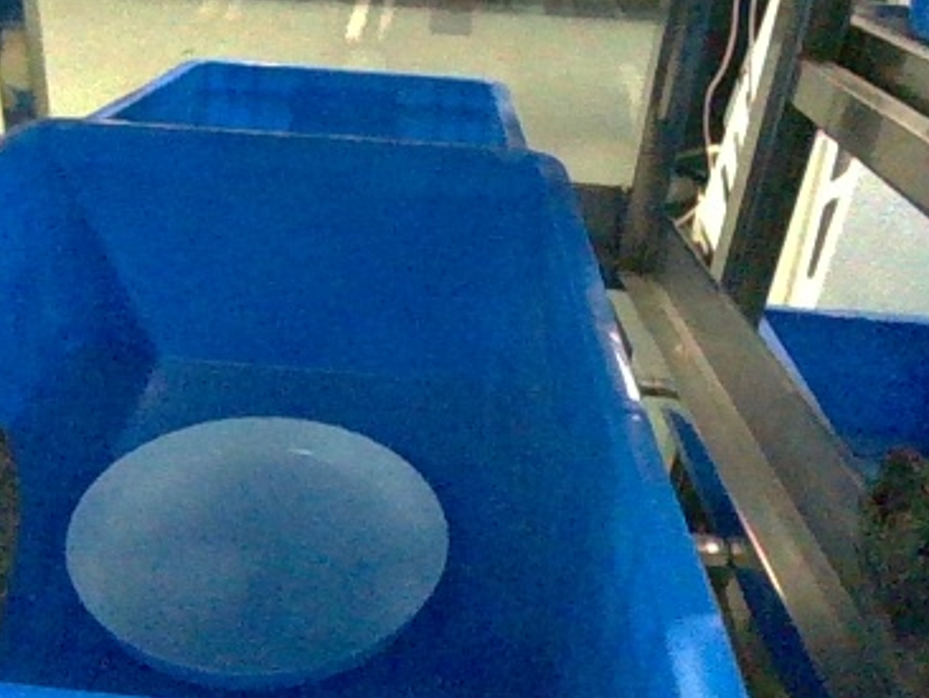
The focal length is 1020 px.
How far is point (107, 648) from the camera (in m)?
0.465
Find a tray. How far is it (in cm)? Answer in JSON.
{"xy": [255, 552], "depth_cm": 51.8}
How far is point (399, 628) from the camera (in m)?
0.457
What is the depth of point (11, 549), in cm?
9.9
